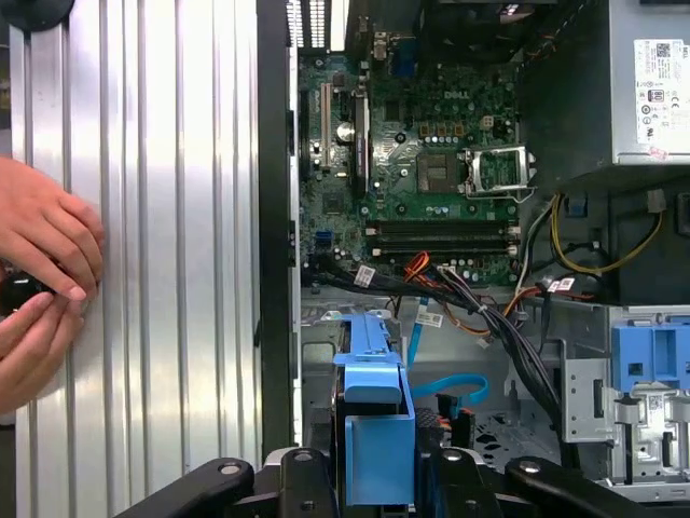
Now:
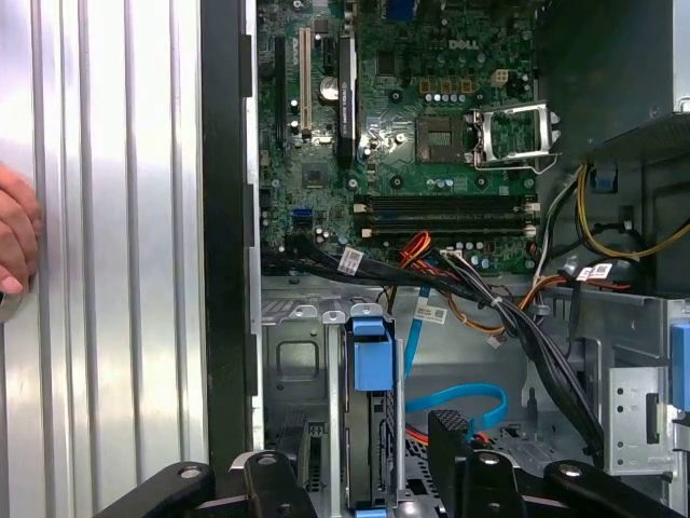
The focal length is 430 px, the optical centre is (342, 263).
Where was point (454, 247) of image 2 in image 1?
[449, 263]
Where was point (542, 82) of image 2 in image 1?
[523, 125]
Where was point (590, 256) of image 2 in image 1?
[561, 271]
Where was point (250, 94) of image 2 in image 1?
[293, 154]
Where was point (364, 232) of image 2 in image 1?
[375, 251]
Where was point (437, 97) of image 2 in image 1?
[434, 139]
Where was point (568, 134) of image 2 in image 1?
[543, 170]
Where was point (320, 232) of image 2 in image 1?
[338, 251]
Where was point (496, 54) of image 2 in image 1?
[484, 102]
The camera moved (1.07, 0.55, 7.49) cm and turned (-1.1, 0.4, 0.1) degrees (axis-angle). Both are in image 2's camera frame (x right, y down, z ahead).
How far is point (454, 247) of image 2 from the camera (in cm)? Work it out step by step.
In image 1: (449, 263)
Lens distortion: small
With the camera's turn undone = (449, 263) rotated by (1.1, -0.4, -0.1) degrees = (446, 255)
Parallax in x = 446 − 454 = -8 px, too small to triangulate
Depth ≈ 36.7 cm
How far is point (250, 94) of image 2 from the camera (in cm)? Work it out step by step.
In image 1: (293, 154)
Lens distortion: small
With the camera's turn undone = (293, 154) rotated by (1.1, -0.4, -0.1) degrees = (290, 145)
Parallax in y = 145 − 94 = 51 px
Pixels from centre = 145 − 263 = -118 px
Depth = (focal length × move down − pixels from centre × move ahead) / parallax = (430 × 0.55 − (-118) × 7.49) / 51 = (236.5 − (-883.82)) / 51 = 1120.32 / 51 = 22.0 cm
